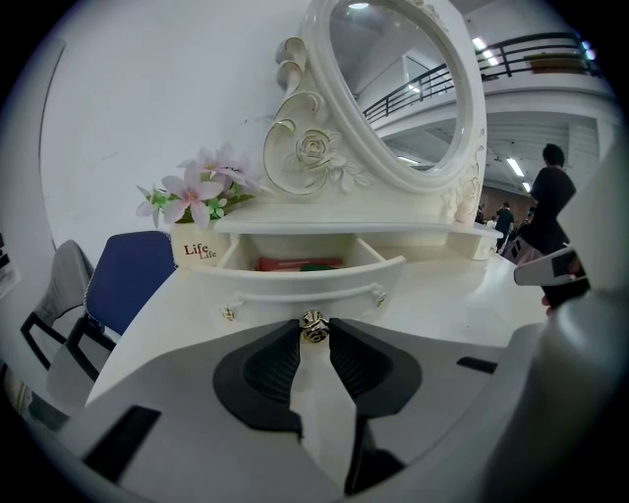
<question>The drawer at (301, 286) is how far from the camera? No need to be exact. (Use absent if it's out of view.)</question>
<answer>~10 centimeters</answer>
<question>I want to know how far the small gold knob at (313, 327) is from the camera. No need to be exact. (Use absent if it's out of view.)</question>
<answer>~10 centimeters</answer>
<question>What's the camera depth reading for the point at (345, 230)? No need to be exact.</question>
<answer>~16 centimeters</answer>
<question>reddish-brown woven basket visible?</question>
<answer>no</answer>
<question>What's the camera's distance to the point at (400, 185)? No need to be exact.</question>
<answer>~27 centimeters</answer>
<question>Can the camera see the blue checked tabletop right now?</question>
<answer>no</answer>
